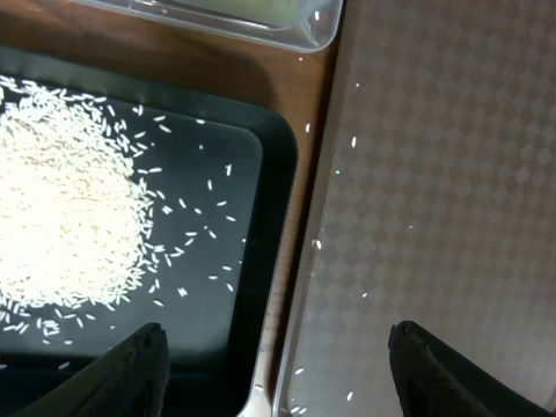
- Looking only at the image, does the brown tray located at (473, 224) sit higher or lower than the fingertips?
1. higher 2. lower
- 1.
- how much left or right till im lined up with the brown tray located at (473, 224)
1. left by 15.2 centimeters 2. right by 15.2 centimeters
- 2.
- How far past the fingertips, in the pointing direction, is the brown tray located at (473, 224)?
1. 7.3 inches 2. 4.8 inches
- 1.
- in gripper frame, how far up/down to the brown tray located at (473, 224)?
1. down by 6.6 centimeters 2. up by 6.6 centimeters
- 1.
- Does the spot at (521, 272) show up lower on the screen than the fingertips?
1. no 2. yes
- 1.
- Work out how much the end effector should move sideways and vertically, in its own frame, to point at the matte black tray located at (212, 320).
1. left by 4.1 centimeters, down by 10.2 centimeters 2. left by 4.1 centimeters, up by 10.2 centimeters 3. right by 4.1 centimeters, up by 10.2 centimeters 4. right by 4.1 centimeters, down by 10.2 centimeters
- 1.
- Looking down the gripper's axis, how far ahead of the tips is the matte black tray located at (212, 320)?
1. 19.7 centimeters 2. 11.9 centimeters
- 2.
